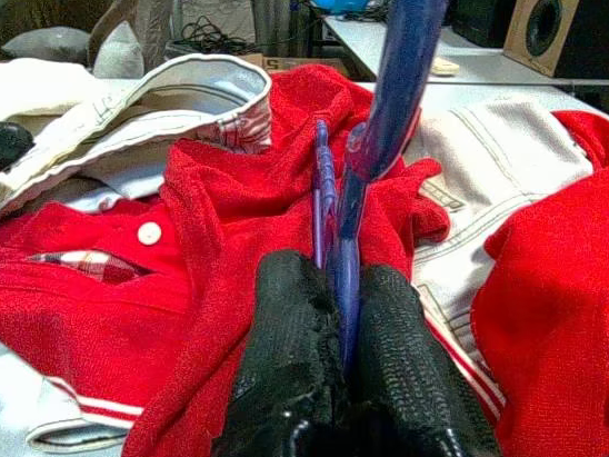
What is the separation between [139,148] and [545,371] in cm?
24.0

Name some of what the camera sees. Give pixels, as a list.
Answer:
- purple hanger (382, 109)

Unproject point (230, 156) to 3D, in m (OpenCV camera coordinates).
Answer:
(-0.044, -0.043, 0.270)

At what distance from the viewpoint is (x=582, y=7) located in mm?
758

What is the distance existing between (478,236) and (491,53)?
2.761 ft

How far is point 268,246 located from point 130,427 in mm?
88

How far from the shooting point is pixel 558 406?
6.05 inches

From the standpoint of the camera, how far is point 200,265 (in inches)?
7.72

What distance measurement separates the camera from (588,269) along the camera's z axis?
180mm

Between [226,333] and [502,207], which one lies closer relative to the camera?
[226,333]

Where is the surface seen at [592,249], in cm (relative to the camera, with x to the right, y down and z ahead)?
(12.4, 0.9, 19.5)

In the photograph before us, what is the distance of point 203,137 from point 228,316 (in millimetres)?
134

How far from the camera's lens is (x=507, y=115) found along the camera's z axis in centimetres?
33.3

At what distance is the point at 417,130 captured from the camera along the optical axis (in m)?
0.358

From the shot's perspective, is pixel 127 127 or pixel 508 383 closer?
pixel 508 383

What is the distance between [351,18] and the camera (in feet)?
4.213

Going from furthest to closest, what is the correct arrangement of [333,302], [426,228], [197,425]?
[426,228] → [197,425] → [333,302]

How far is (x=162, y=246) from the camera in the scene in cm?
20.7
